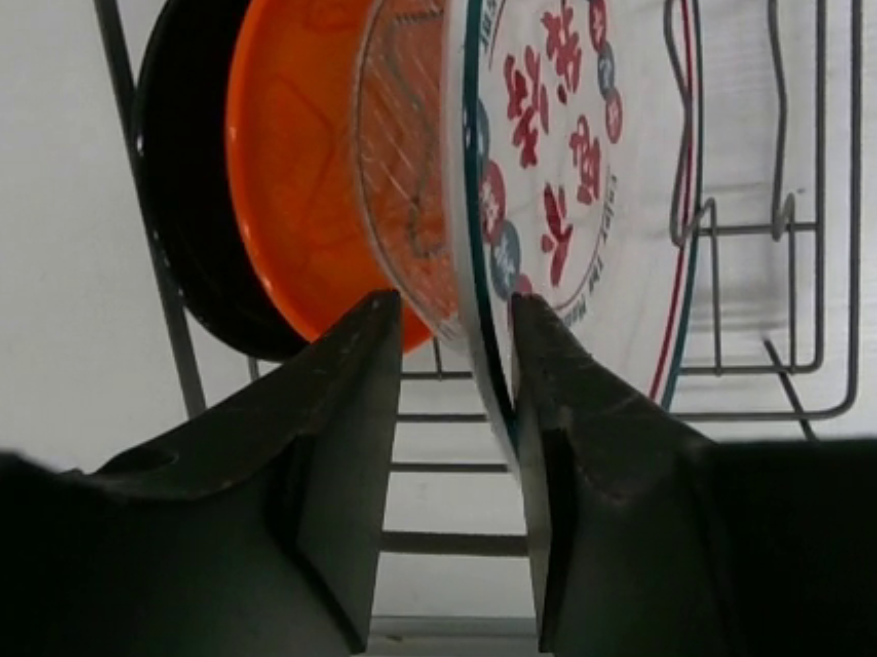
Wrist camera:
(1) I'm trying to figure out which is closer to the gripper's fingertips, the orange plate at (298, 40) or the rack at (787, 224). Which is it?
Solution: The orange plate
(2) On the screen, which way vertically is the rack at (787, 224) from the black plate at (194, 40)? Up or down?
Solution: Down
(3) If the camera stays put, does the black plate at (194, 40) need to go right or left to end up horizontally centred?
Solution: Right
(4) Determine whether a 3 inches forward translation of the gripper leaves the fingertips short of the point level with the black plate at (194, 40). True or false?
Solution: True
